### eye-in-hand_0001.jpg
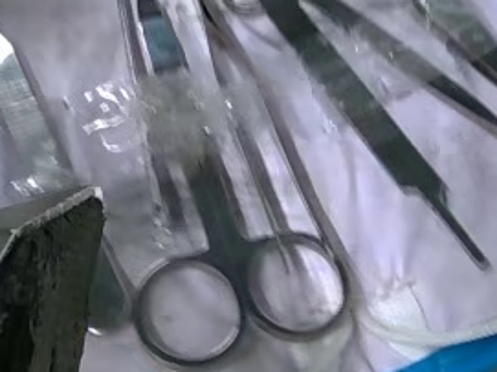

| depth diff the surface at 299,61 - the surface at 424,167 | 2.8 cm |
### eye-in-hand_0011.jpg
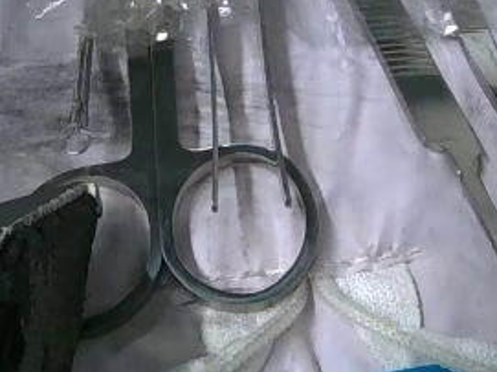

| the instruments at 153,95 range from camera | 11.9 cm |
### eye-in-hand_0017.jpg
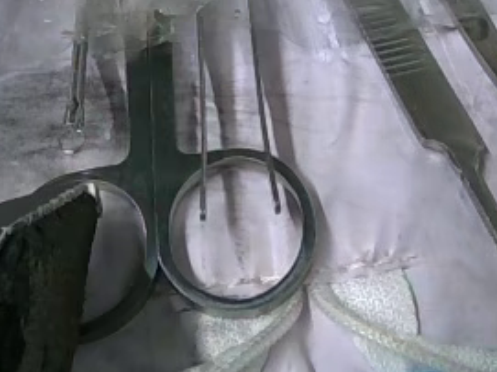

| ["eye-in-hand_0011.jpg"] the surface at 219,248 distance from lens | 10.3 cm |
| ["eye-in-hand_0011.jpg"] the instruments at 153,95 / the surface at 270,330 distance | 4.6 cm |
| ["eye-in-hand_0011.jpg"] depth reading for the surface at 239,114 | 11.8 cm |
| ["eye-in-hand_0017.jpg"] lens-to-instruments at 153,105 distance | 12.0 cm |
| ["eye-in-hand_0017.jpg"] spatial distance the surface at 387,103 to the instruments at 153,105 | 4.0 cm |
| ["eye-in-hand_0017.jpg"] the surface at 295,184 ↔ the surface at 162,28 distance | 4.4 cm |
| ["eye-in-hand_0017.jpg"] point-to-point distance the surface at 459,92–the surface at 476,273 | 3.7 cm |
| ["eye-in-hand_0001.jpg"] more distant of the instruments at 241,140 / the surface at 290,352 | the instruments at 241,140 |
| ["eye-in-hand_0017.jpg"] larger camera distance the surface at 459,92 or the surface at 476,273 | the surface at 459,92 |
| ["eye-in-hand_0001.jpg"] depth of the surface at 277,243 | 16.3 cm |
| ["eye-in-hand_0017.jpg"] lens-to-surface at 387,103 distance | 12.3 cm |
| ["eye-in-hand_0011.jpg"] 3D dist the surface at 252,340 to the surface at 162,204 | 2.5 cm |
